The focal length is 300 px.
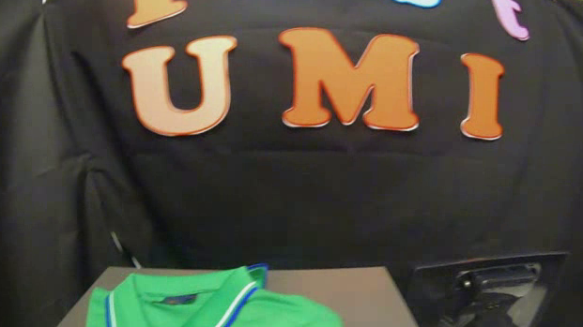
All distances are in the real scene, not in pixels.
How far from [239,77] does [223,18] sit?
210 mm

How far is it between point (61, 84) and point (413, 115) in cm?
100.5

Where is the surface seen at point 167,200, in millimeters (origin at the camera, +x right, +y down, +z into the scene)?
(-362, 114, 832)

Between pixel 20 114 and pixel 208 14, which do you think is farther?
pixel 208 14

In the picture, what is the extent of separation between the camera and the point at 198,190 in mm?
833

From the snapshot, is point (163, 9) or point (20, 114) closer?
point (20, 114)

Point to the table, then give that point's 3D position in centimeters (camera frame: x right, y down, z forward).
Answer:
(364, 299), at (9.4, 18.1, 32.3)

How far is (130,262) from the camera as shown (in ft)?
2.767

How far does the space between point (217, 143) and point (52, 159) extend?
1.540ft

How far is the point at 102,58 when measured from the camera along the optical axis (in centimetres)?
68.9

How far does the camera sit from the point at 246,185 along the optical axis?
0.841m

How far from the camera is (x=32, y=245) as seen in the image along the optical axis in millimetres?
522

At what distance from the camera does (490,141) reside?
892 millimetres

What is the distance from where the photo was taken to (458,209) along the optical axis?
917 mm

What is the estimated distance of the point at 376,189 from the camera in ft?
2.872

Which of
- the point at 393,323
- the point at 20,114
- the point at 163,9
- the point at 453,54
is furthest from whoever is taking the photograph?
the point at 453,54

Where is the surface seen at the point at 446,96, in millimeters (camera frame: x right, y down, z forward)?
(487, -267, 844)

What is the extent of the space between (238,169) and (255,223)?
0.194 meters
